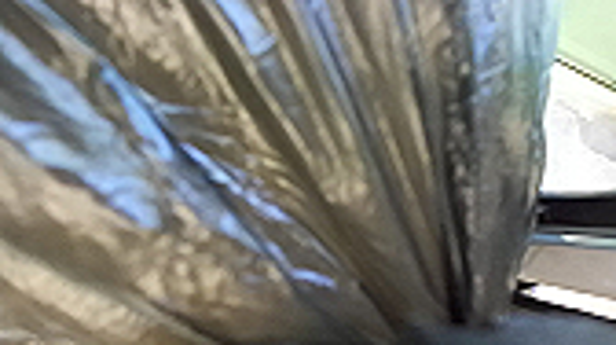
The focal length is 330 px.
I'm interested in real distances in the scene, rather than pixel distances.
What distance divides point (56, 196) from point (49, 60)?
0.036 m

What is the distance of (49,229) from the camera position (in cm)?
8.7

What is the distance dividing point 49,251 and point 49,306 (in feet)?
0.050

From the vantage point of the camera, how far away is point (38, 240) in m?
0.087

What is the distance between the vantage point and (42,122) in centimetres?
8.6

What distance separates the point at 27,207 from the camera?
85 millimetres

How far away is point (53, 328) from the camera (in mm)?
90

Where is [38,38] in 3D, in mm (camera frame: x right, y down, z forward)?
(-70, -35, 86)

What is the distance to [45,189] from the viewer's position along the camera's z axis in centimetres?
8.7

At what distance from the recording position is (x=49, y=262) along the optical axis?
0.087 metres

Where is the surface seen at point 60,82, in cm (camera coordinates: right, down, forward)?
(-6.6, -2.4, 8.8)

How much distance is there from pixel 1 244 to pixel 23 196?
0.012 metres

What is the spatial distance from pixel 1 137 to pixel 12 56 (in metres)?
0.021

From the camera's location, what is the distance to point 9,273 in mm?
84

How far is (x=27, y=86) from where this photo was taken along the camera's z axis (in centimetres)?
8.5

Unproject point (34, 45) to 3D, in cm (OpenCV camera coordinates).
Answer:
(-7.1, -3.3, 8.6)
